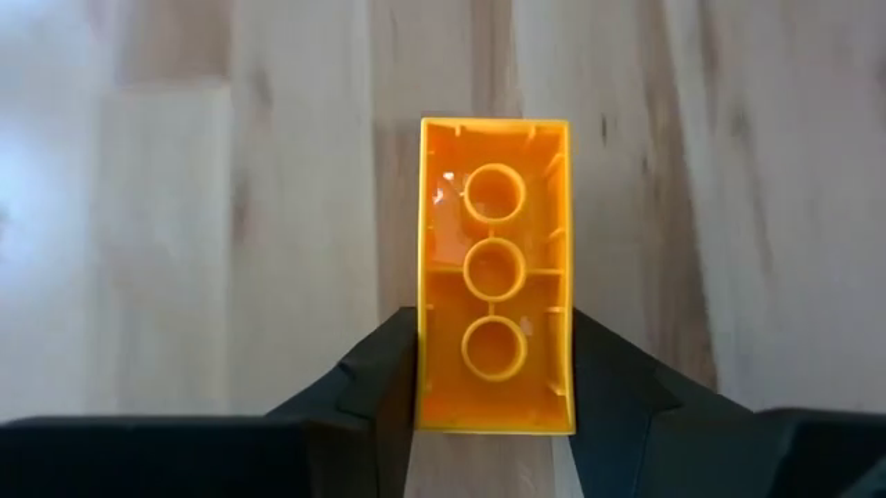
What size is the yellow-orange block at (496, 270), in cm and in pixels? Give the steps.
Real span ≈ 6.2 cm
Opposite edges: (494, 431), (499, 119)
Span in the image = sqrt((499 - 494)^2 + (431 - 119)^2) = 312 px
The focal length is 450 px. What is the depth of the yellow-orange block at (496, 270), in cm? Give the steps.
Distance from the camera = focal length * real span / span in the image = 450 * 6.2 / 312 = 8.9 cm
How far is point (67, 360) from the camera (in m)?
0.129
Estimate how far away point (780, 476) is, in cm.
4.3
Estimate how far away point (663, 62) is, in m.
0.129
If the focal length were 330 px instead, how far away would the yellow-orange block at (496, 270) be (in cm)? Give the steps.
Distance from the camera = focal length * real span / span in the image = 330 * 6.2 / 312 = 6.6 cm
